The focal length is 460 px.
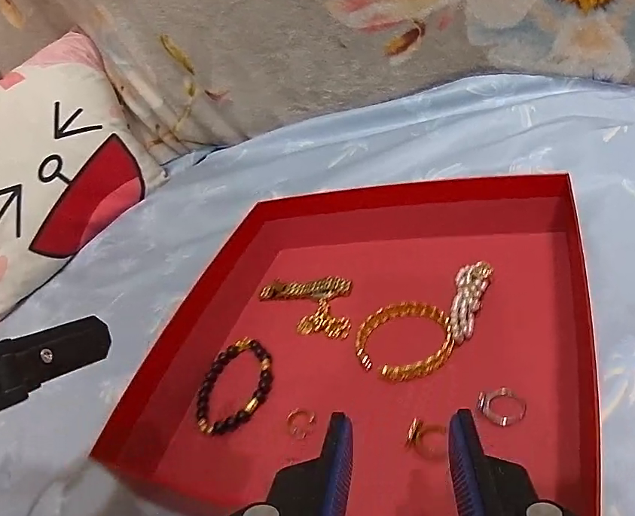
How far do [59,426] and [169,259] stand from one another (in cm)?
20.5

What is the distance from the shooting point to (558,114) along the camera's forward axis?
1.255 ft

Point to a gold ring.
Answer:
[421, 432]

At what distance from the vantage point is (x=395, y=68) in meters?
0.49

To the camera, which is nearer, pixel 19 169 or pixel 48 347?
pixel 48 347

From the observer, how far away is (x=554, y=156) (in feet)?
1.12

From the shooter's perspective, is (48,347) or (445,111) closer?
(48,347)

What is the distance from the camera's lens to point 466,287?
274mm

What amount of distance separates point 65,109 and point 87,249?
200mm

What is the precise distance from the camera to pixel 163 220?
1.746 feet

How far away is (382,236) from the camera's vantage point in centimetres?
36.1

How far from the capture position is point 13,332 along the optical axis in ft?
1.63

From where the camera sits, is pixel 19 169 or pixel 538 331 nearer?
pixel 538 331

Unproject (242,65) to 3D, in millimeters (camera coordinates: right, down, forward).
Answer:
(-101, -240, 548)

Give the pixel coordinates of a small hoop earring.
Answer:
[301,422]

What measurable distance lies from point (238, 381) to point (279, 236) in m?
0.14

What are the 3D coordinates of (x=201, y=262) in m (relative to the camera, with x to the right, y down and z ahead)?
(-0.112, 0.003, 0.440)

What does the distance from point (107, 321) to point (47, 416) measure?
0.11 metres

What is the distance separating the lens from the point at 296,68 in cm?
53.2

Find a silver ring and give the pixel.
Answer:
(503,405)
